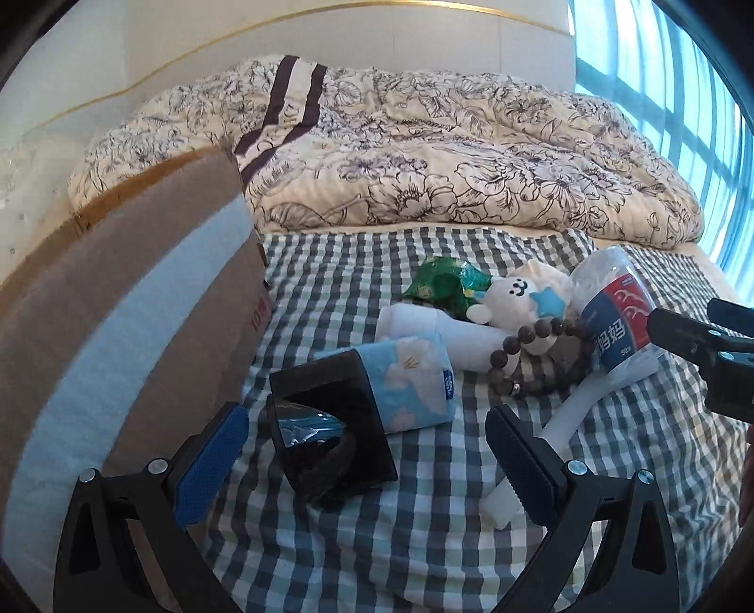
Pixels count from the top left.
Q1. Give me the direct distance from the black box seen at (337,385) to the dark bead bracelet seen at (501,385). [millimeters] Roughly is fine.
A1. 114

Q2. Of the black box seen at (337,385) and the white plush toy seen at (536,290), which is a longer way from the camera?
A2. white plush toy

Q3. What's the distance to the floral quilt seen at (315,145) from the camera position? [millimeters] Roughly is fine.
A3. 441

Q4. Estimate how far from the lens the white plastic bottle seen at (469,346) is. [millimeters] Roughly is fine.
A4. 177

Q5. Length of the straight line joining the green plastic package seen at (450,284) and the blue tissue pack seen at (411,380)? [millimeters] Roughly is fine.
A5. 105

